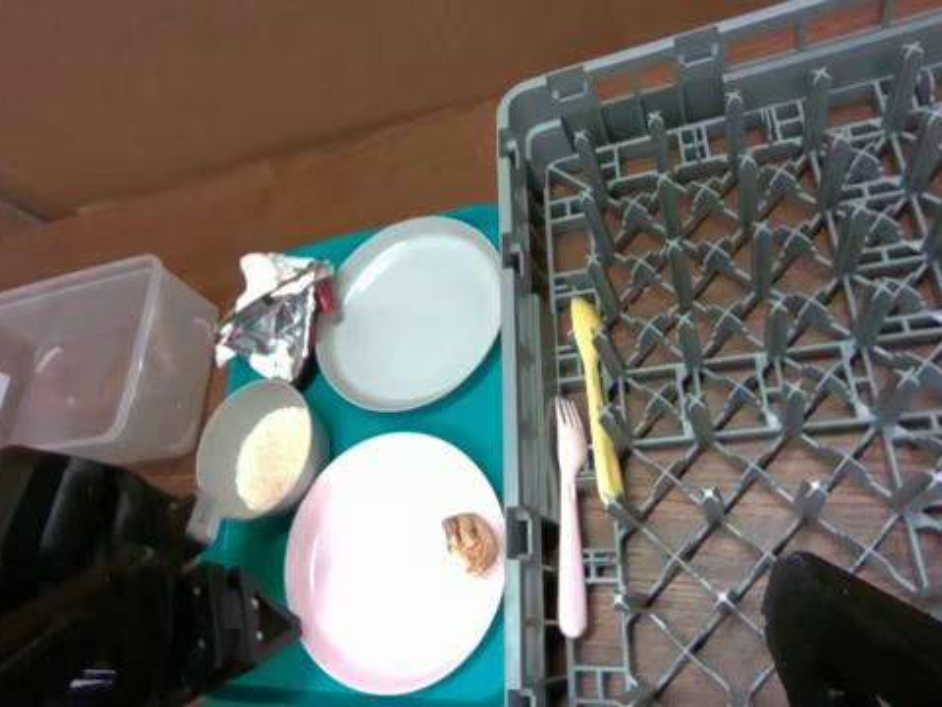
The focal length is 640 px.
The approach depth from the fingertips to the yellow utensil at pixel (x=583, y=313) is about 36.6 cm.
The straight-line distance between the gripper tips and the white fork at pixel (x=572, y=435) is 35.5 cm.
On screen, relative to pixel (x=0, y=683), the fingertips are higher.
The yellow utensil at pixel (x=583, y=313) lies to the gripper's right.
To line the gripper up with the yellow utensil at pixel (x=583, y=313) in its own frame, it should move 8.3 cm right and 9.9 cm down.
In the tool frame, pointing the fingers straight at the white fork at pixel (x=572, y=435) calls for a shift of 7.0 cm right and 16.5 cm down.
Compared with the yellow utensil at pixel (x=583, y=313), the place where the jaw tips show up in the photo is lower.
